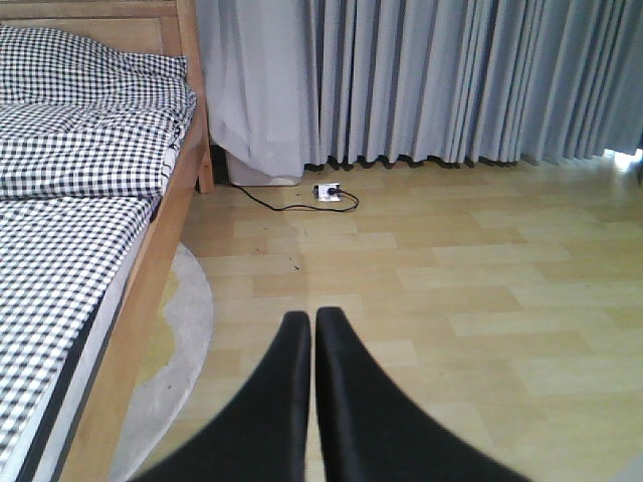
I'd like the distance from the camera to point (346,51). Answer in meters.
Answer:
2.164
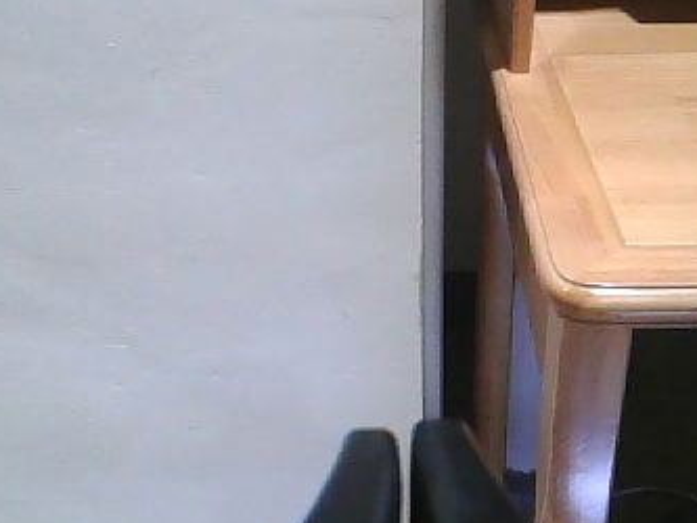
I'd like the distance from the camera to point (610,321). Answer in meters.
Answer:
0.514
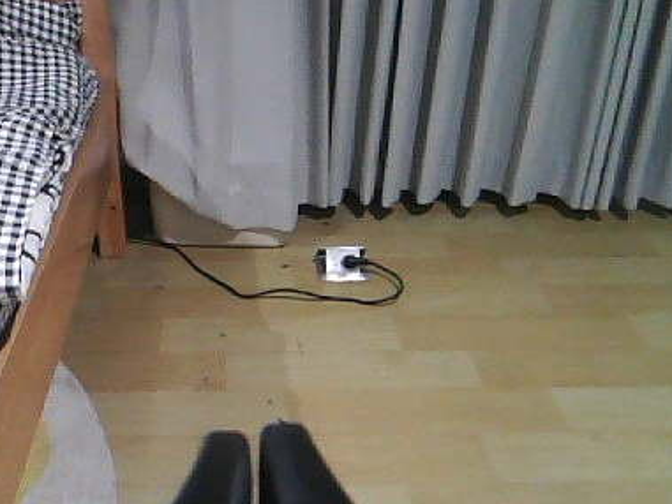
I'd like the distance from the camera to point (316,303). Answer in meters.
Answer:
1.903
